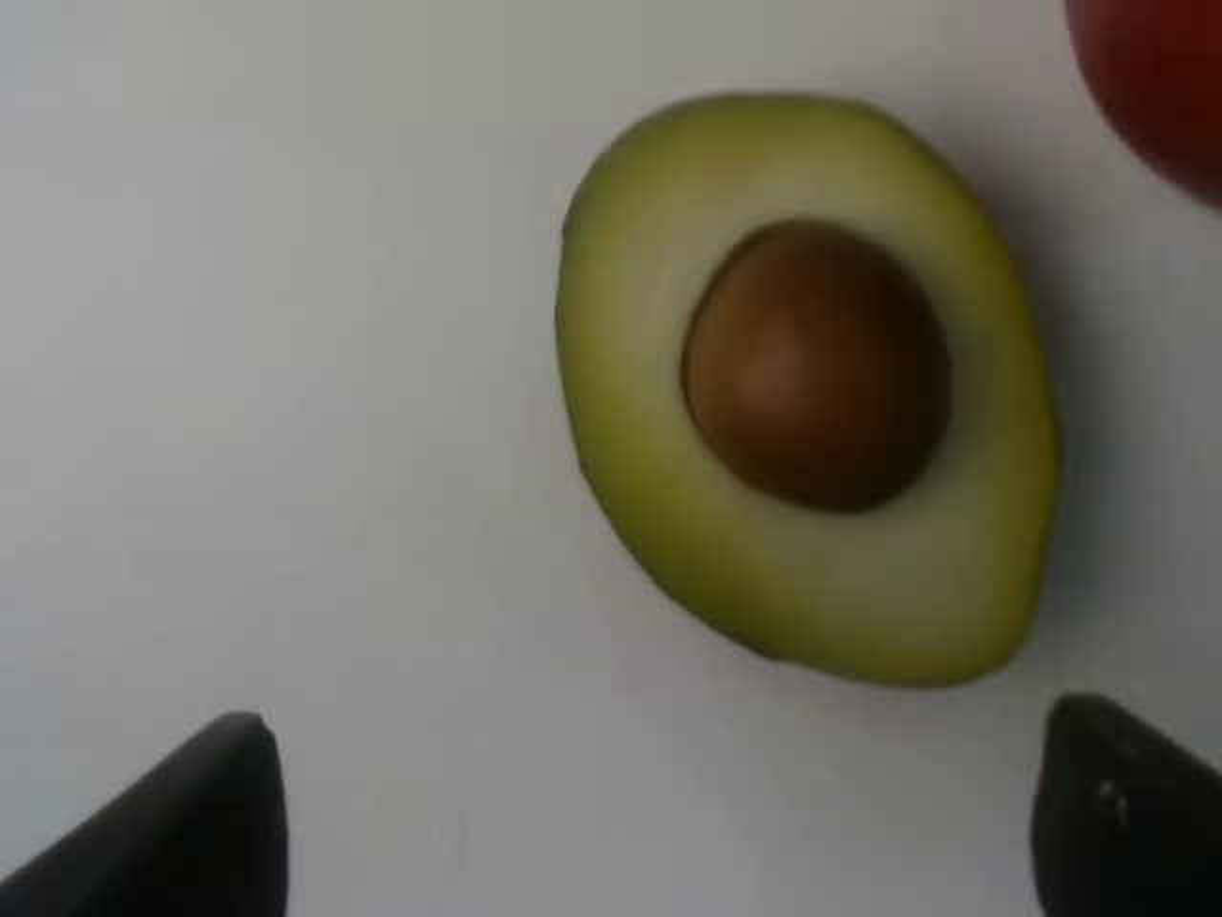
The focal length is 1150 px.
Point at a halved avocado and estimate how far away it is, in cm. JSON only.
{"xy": [808, 392], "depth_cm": 15.3}
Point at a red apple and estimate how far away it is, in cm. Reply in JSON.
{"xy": [1148, 52], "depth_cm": 12.9}
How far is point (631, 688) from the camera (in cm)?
21.6
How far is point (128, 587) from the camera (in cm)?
22.3
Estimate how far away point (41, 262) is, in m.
0.21
